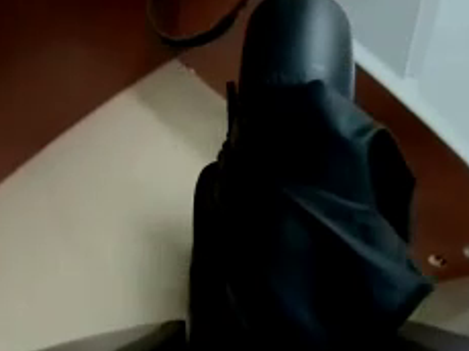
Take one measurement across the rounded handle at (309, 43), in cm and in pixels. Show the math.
Actual size ≈ 3.8 cm
Edges: (245, 40), (351, 46)
Apparent size = √((351 − 245)² + (46 − 40)²) = 106 px
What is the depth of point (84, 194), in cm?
17.1
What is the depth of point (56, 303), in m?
0.140
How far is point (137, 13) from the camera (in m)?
0.165
